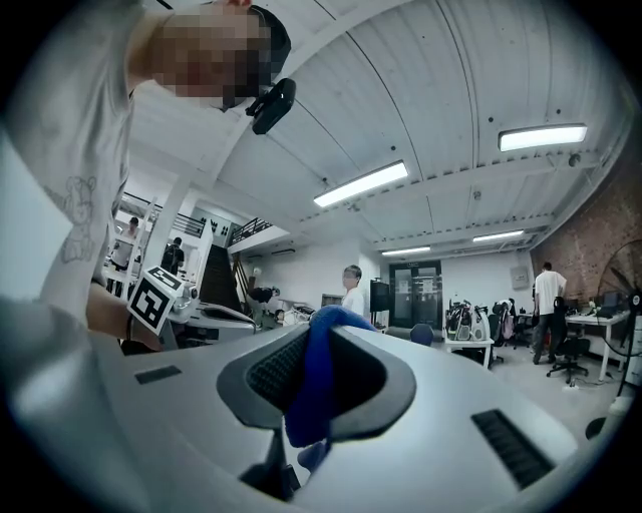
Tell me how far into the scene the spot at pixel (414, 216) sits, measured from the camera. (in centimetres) ~267.8 centimetres
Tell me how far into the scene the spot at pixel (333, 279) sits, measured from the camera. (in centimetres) ~362.7 centimetres
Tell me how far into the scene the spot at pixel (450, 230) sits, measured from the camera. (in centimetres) ~292.0 centimetres
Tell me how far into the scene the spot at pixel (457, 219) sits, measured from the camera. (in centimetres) ~247.6 centimetres
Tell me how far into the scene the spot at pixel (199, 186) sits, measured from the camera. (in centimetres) ~192.0 centimetres
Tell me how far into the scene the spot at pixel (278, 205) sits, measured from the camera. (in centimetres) ~283.0 centimetres
